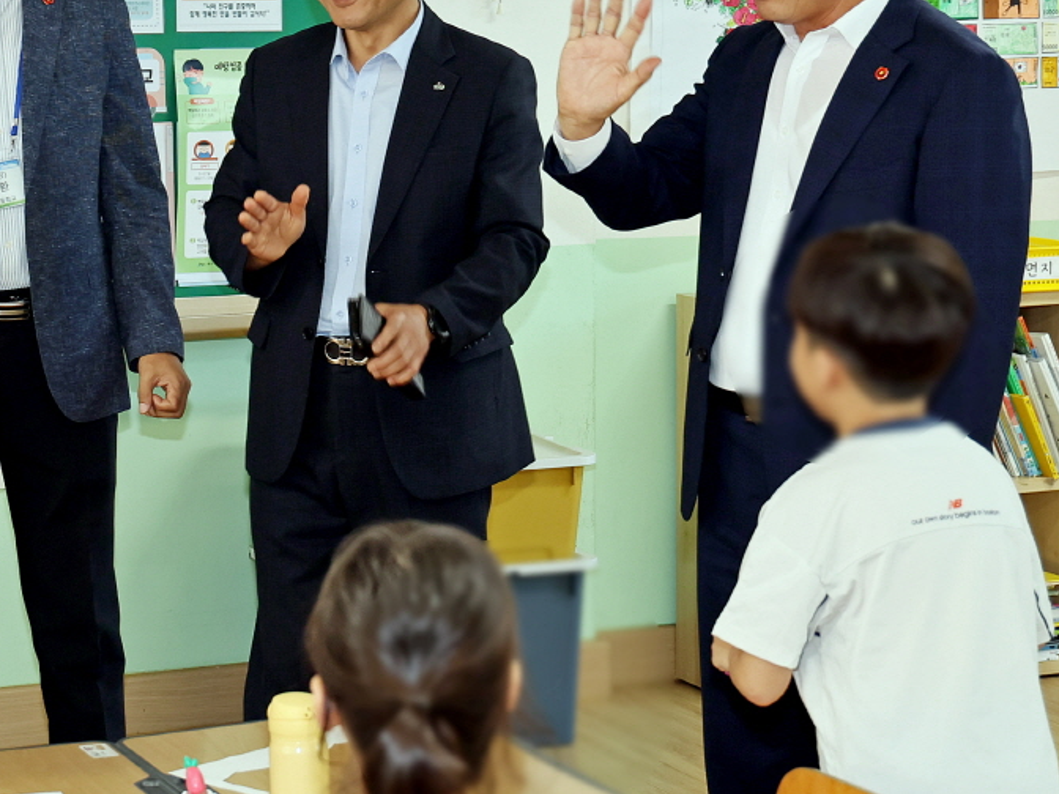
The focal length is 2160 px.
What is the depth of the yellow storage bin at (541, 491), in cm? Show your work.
Edge pixels: (541, 436), (515, 562)
Physical size ≈ 24.5 cm
Apparent size = sqrt((541 - 515)^2 + (562 - 436)^2) = 129 px
Depth = focal length * physical size / apparent size = 2160 * 24.5 / 129 = 410.2 cm
